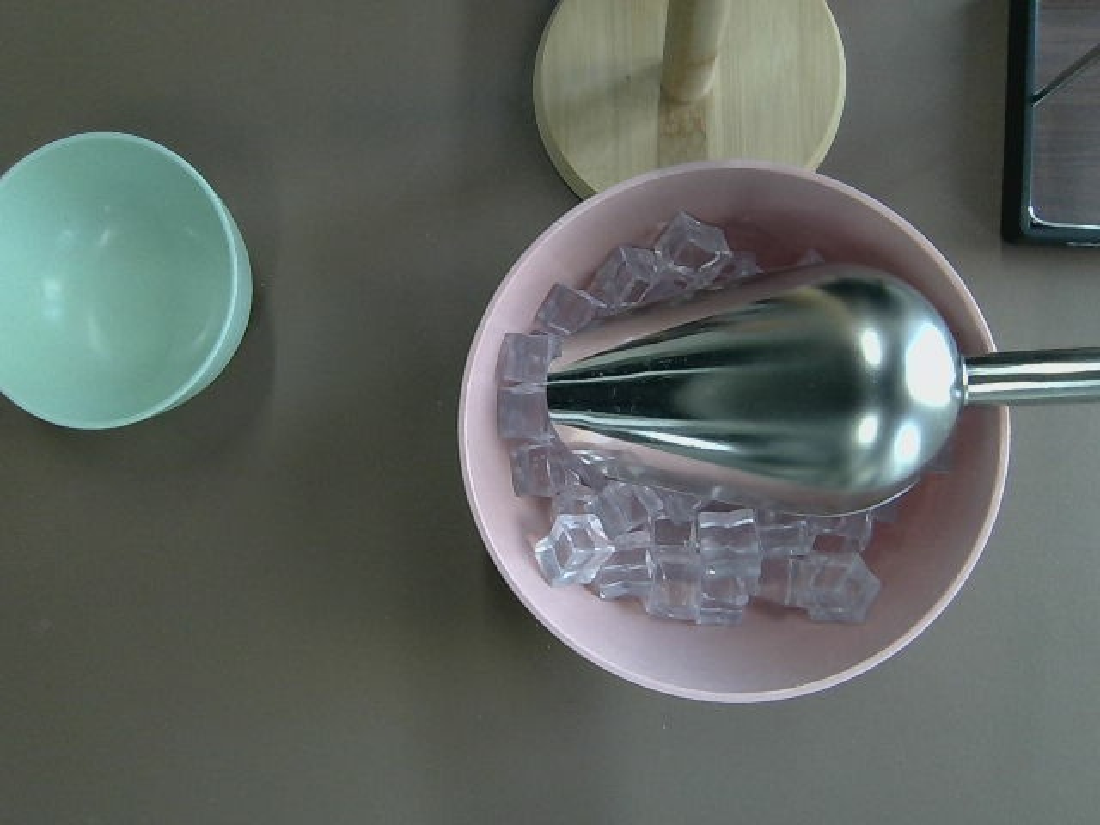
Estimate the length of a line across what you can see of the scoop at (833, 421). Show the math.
Physical span: about 9.1 cm
Endpoints: (798, 270), (854, 511)
Span in the image = sqrt((854 - 798)^2 + (511 - 270)^2) = 247 px
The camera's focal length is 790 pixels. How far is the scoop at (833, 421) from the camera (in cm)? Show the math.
Depth = focal length * physical span / span in the image = 790 * 9.1 / 247 = 29.1 cm
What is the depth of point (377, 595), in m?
0.399
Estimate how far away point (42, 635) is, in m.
0.413
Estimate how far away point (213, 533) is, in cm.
40.7
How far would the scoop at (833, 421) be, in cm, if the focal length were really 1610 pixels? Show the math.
Depth = focal length * physical span / span in the image = 1610 * 9.1 / 247 = 59.3 cm
